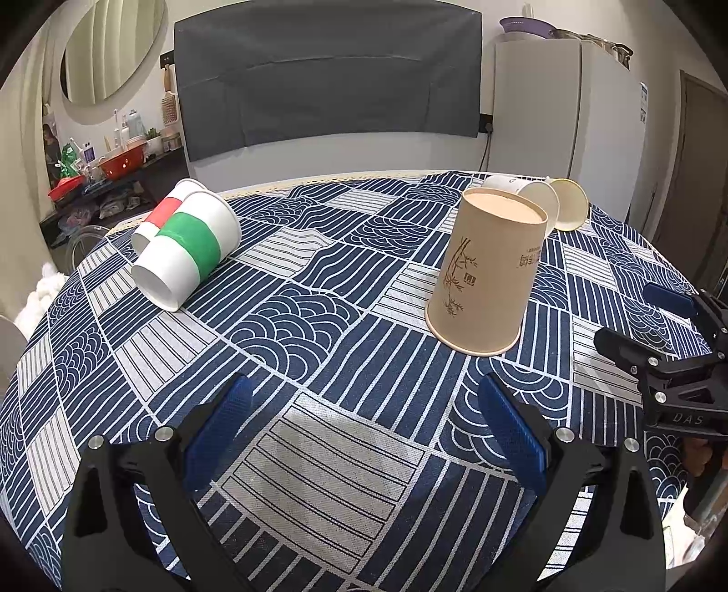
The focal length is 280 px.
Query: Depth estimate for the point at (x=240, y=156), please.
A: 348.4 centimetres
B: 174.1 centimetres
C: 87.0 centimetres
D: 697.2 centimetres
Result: C
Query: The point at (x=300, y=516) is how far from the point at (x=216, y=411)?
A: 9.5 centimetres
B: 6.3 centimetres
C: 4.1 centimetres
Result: B
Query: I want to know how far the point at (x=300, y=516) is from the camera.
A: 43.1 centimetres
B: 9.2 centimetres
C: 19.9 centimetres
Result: B
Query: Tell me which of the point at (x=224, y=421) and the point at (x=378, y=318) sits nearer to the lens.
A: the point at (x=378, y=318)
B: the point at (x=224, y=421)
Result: B
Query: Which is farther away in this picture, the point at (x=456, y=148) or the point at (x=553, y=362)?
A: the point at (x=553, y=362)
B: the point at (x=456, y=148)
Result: B
